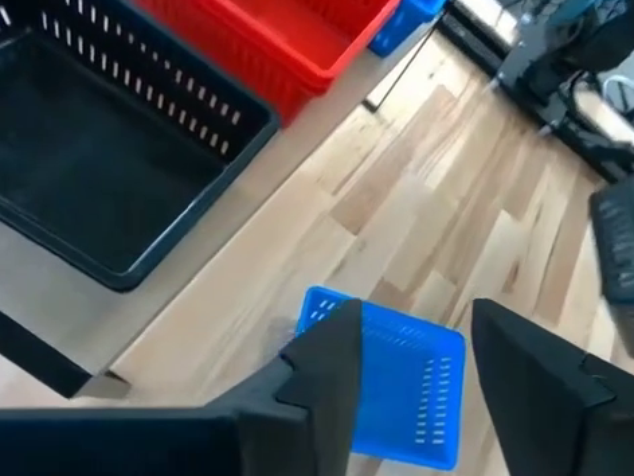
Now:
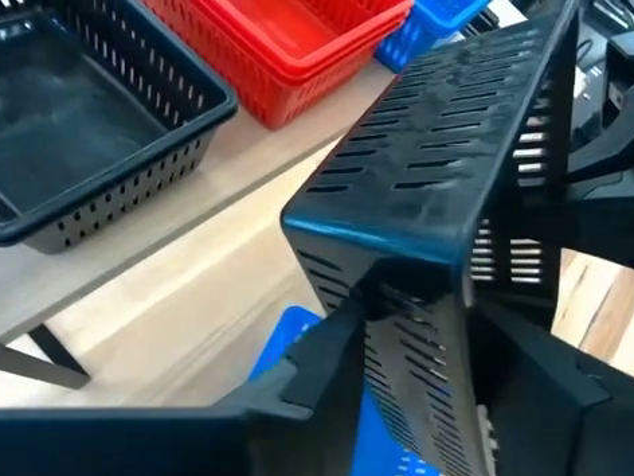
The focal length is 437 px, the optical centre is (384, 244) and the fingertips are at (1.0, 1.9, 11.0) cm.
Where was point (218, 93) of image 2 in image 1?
[260, 113]
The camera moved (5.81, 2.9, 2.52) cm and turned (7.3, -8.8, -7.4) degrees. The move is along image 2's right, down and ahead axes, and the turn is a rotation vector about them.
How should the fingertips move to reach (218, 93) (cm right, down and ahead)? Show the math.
Match in image 1: (260, 113)
Lens distortion: small
Corrected for the turn = (260, 113) rotated by (-7.3, 8.8, 7.4) degrees = (346, 165)
Shift in x = 346 − 218 = 128 px
Pixels from centre = 346 − 384 = -38 px
Depth = (focal length × move right − pixels from centre × move ahead) ÷ shift = (437 × 5.81 − (-38) × 2.52) ÷ 128 = (2538.97 − (-95.76)) ÷ 128 = 2634.73 ÷ 128 = 20.6 cm
Right of the camera = (x − centre x) × depth ÷ focal length = (218 − 384) × 20.6 ÷ 437 = -7.8 cm
Down from the camera = (y − centre y) × depth ÷ focal length = (93 − 244) × 20.6 ÷ 437 = -7.1 cm
From the fingertips = (right, down, depth) − fingertips = (-7.8, -7.1, 20.6) − (1.0, 1.9, 11.0) = (-8.8, -9.0, 9.6) cm
Between the fingers? no
